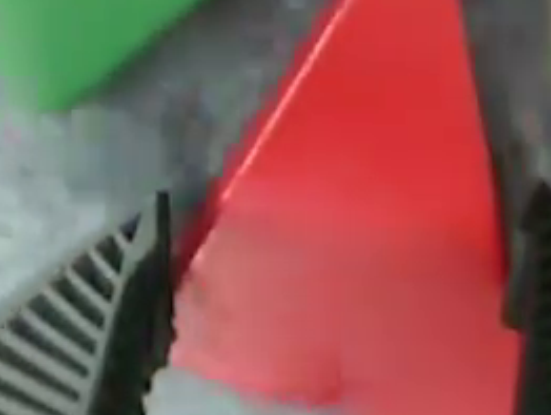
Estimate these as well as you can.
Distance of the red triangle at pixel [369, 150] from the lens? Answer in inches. approximately 4.2 in
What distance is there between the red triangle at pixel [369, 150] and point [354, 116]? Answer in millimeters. approximately 5 mm
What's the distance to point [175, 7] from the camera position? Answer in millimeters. approximately 96 mm
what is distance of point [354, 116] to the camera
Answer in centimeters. approximately 10.5 cm
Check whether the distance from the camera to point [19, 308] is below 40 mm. no
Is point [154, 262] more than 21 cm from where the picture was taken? no
